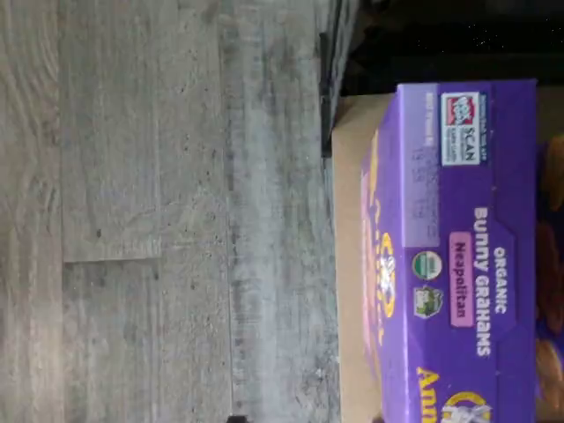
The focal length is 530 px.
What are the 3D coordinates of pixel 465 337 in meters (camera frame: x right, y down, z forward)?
(0.059, 0.039, 0.179)

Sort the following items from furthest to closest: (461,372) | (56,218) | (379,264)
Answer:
(56,218)
(379,264)
(461,372)

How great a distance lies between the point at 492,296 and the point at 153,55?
0.384 metres

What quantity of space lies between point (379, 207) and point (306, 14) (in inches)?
11.46

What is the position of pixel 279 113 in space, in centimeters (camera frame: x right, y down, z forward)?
(-0.9, -9.4, 46.4)

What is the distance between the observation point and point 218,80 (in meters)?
0.466

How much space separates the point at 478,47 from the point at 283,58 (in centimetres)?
18.8

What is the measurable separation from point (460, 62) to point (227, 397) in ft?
1.036

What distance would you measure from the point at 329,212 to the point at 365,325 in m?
0.129

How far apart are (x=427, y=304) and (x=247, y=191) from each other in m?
0.296

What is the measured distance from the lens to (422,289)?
0.596 feet

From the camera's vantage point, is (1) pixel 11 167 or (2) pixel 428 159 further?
(1) pixel 11 167

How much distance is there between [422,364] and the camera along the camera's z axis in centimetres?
18.1

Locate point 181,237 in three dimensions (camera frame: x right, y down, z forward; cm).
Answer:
(-9.4, 1.4, 45.7)

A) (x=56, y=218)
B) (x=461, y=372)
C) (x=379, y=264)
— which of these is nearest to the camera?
(x=461, y=372)

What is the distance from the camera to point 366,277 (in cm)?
33.4

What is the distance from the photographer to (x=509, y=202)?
0.180 meters

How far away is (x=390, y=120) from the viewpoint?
20.8cm

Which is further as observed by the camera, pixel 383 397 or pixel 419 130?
pixel 383 397

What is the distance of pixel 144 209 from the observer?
1.508 ft

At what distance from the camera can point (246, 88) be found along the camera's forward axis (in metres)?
0.465

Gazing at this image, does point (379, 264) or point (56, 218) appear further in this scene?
point (56, 218)

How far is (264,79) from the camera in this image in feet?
1.528
